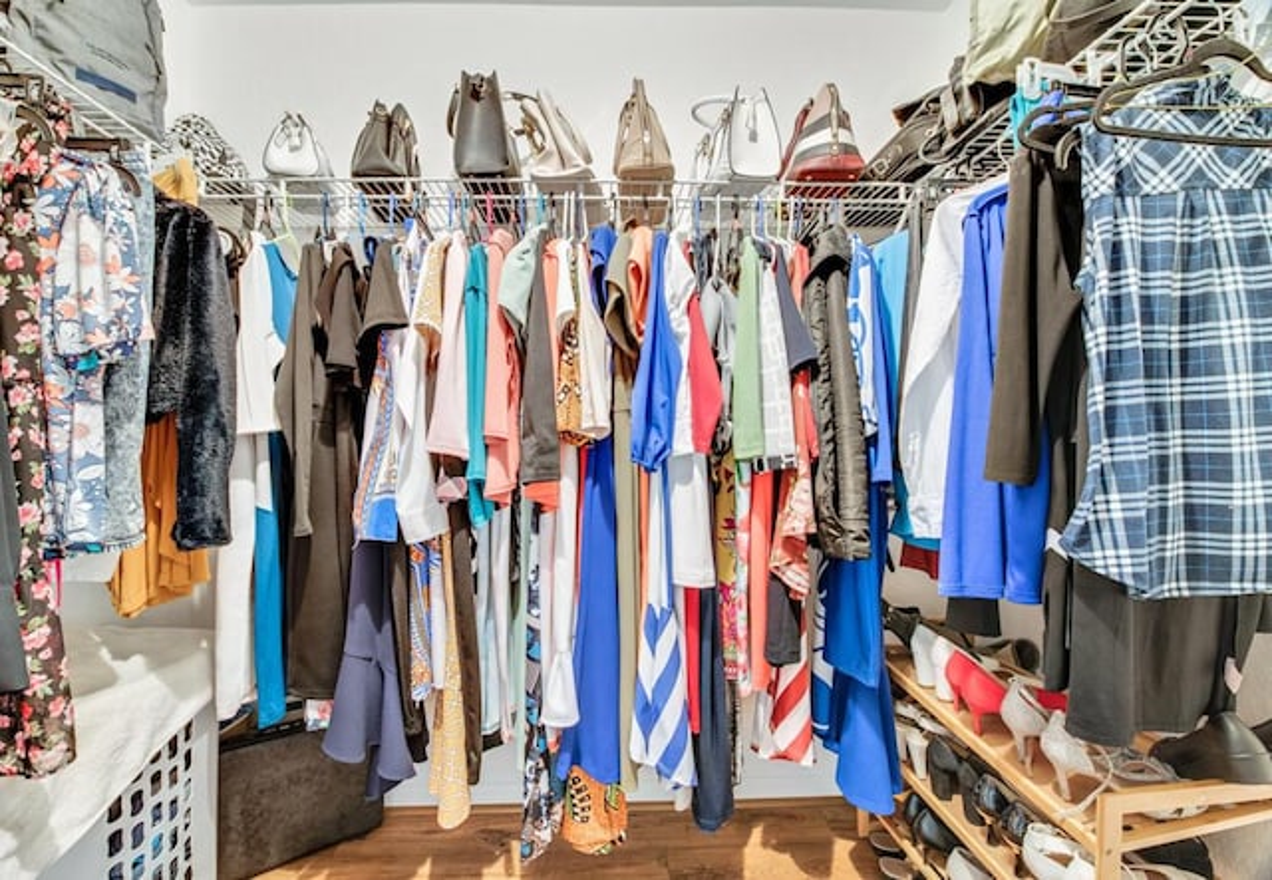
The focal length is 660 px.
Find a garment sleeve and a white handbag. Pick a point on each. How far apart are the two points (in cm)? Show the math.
Garment sleeve: at (205, 396), depth ≈ 103.2 cm
White handbag: at (738, 144), depth ≈ 125.3 cm
Offset across the image ≈ 100.1 cm
Depth offset = 125.3 - 103.2 = 22.1 cm
Distance = √(offset across the image² + depth offset²) = √(100.1² + 22.1²) = 102.5 cm
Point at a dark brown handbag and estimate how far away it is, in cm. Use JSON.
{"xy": [479, 128], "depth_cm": 122.7}
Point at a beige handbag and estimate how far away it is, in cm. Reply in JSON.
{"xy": [642, 153], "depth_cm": 126.3}
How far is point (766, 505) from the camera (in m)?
1.13
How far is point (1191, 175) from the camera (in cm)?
77.3
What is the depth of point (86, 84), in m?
1.07
